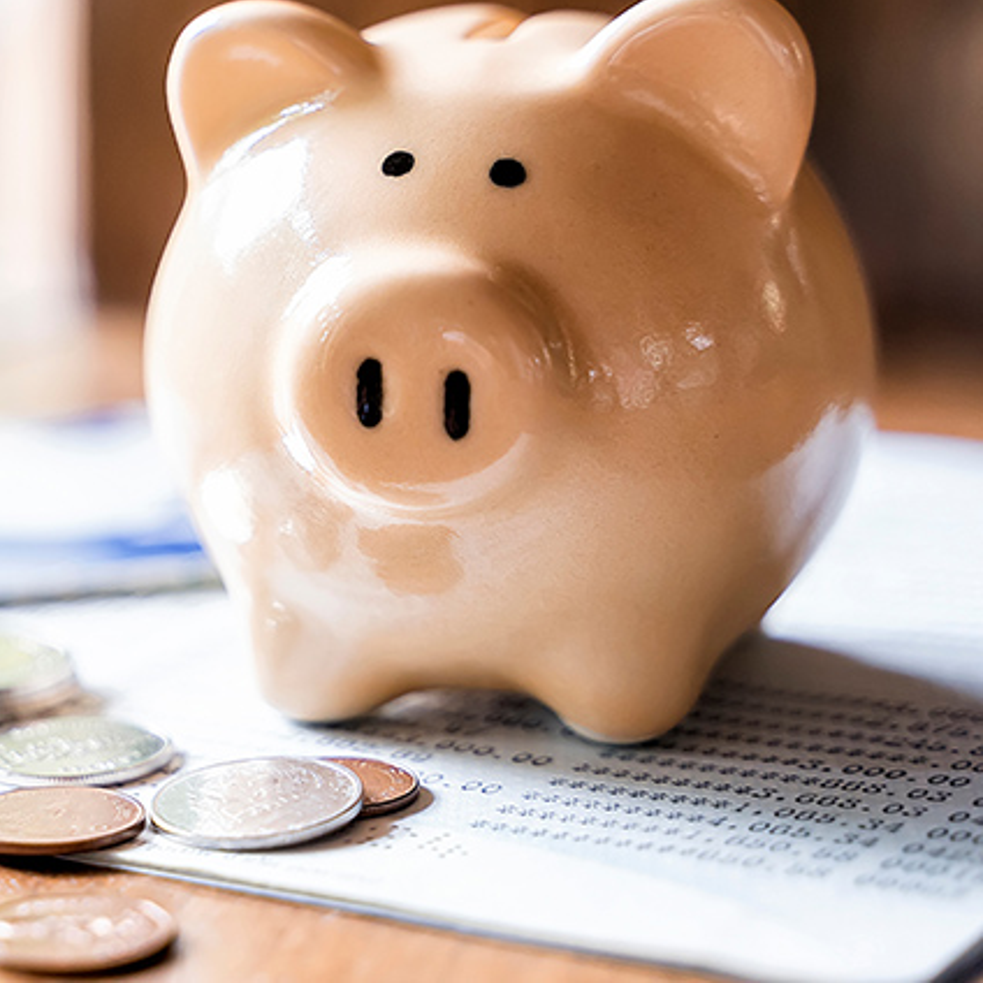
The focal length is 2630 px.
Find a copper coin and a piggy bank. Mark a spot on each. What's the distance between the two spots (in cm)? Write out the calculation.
Copper coin: at (68, 933), depth ≈ 23.0 cm
Piggy bank: at (506, 344), depth ≈ 24.9 cm
Gap across the image ≈ 6.6 cm
Depth gap = 24.9 - 23.0 = 1.9 cm
Straight-line distance = √(gap across the image² + depth gap²) = √(6.6² + 1.9²) = 6.9 cm
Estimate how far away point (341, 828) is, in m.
0.250
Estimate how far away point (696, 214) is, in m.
0.262
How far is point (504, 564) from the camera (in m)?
0.261
